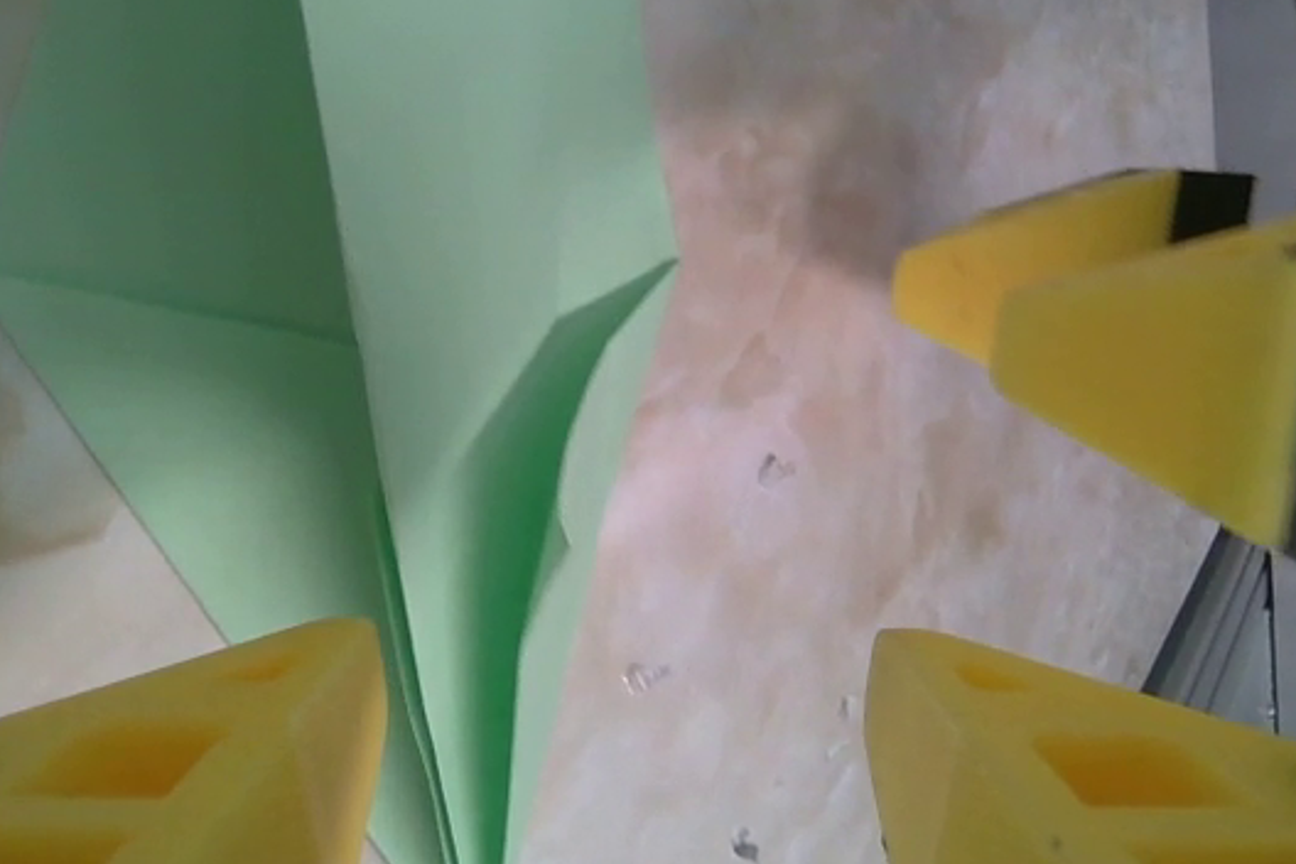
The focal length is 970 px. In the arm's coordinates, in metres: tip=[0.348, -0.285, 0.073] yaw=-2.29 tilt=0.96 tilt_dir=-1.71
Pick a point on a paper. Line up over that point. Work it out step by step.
Paper: pixel (322, 212)
Going straight down, the gripper lands at: (305, 569)
Error right in the picture ≈ 0.002 m
Error up in the picture ≈ 0.048 m
Picture right, in the arm's axes = (cos(yaw), sin(yaw)) = (cos(-2.29), sin(-2.29)) = (-0.659, -0.752)
Picture up, in the arm's axes = (-sin(yaw), cos(yaw)) = (0.752, -0.659)
Move = error right × picture right + error up × picture up = 0.002 × (-0.659, -0.752) + 0.048 × (0.752, -0.659) = (0.035, -0.033) m
Goal = tip + move = (0.348, -0.285) + (0.035, -0.033) = (0.383, -0.318) m
Length of the move = √(0.035² + (-0.033)²) = 0.048 m
Lined up to begin with (within 0.02 m)? 0.048 ≥ 0.02, so no
